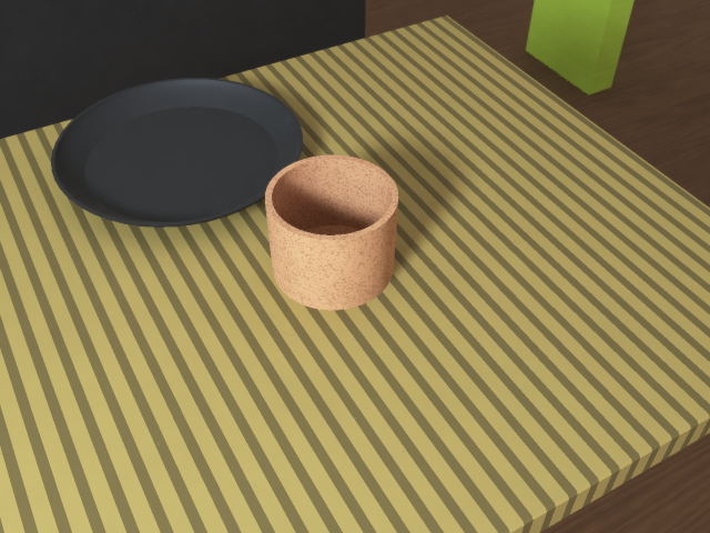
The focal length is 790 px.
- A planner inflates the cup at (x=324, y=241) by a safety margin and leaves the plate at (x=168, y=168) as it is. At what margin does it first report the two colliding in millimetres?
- 34 millimetres.
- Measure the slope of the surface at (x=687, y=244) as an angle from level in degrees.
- 0°.
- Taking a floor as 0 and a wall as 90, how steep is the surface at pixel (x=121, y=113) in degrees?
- 34°.
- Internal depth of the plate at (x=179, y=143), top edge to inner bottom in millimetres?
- 18 millimetres.
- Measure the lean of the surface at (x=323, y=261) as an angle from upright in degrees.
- 0°.
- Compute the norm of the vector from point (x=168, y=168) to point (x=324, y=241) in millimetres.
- 231 millimetres.
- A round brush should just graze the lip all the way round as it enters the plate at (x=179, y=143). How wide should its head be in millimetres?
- 214 millimetres.
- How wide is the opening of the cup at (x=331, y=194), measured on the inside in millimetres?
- 87 millimetres.
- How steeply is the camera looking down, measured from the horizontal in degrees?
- 44°.
